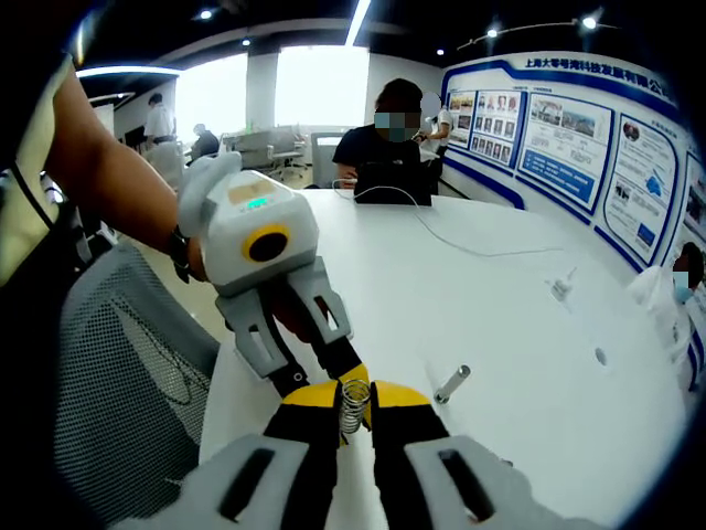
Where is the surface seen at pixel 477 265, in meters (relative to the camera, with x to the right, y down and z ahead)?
(0.236, -0.014, 0.414)

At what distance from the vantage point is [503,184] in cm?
245.5

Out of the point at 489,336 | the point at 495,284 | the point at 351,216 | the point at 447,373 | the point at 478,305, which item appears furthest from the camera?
the point at 351,216

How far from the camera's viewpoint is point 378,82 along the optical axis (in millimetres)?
3310

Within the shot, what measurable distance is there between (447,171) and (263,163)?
11.564 feet

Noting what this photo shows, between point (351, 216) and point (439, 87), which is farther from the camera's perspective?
point (439, 87)

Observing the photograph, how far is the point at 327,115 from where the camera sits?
3608 millimetres

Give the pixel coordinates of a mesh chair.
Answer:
(134, 366)

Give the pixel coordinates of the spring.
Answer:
(353, 412)

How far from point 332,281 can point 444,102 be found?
16.183ft

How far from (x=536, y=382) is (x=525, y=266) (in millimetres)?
311

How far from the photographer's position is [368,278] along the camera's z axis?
0.357 meters

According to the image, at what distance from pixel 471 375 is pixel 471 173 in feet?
12.398

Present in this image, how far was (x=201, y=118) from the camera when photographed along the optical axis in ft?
9.857

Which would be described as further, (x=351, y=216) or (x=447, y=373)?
(x=351, y=216)

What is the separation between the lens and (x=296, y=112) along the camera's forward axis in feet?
11.407

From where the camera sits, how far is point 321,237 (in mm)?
451

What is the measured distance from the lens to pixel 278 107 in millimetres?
3365

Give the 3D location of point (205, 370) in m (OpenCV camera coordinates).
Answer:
(-0.179, 0.116, 0.215)
